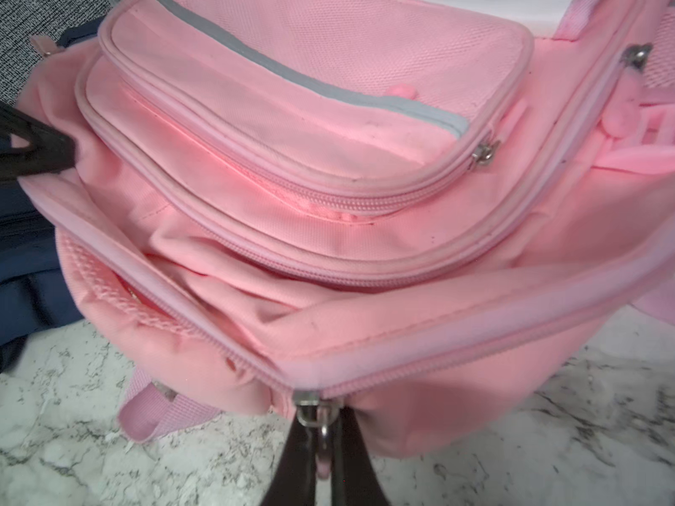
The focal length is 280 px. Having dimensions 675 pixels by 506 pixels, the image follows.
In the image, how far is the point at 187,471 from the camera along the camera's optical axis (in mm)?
153

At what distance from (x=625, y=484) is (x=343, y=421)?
0.12 m

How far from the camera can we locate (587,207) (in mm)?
116

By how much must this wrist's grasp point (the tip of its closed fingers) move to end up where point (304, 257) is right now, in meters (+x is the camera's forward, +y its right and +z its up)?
(0.006, -0.009, 0.048)

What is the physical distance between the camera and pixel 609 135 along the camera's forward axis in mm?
120

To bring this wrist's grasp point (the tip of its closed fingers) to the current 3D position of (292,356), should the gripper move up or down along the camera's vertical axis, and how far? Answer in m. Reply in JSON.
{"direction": "up", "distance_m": 0.020}

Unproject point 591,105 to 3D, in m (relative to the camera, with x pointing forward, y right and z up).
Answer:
(0.117, 0.102, 0.056)

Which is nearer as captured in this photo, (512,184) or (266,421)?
(512,184)

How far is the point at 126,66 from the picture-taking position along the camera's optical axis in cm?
13.3

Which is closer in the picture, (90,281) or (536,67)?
(90,281)

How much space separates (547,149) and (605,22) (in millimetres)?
74

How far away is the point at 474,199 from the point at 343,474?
95 mm

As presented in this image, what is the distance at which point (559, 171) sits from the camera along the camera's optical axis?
11.6cm

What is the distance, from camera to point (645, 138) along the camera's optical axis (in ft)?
0.39

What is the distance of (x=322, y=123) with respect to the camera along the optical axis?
0.12 metres

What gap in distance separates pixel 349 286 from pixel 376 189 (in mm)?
34

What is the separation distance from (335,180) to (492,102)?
0.07m

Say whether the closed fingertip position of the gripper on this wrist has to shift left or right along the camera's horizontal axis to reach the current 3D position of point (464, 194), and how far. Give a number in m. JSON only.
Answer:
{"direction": "right", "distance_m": 0.052}

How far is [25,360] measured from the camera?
21.5 cm

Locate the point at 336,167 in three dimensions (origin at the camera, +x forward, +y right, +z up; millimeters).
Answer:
(108, -1, 31)

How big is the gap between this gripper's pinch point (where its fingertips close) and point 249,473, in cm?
8.6

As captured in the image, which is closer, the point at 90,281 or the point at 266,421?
the point at 90,281

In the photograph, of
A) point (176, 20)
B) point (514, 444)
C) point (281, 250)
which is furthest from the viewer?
point (176, 20)

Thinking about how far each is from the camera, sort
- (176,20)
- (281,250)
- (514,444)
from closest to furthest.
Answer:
1. (281,250)
2. (514,444)
3. (176,20)

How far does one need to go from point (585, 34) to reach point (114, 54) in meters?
0.23

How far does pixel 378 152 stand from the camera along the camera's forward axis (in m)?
0.11

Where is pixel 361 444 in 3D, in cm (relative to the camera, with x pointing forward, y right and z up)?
(7.1, 0.6, -4.4)
